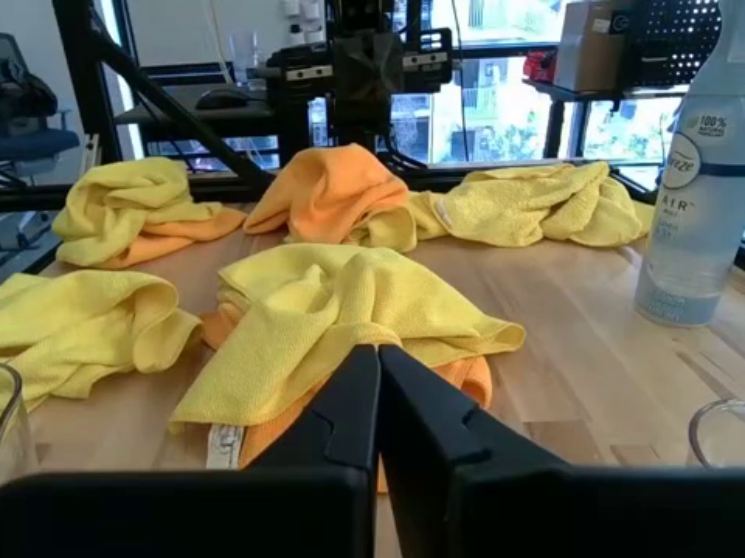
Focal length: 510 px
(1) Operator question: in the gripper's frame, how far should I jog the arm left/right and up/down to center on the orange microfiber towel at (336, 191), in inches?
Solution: left by 0.4 inches and down by 1.8 inches
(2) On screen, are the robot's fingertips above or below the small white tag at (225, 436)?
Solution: above
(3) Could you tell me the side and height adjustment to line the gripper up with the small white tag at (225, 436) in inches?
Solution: left by 3.0 inches and down by 5.5 inches
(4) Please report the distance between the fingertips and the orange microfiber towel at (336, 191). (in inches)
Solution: roughly 17.6 inches
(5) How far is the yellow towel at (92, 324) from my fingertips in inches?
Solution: roughly 13.5 inches
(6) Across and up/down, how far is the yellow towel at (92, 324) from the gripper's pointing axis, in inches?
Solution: left by 7.8 inches and down by 4.4 inches
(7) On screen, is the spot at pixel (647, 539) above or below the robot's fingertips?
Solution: below
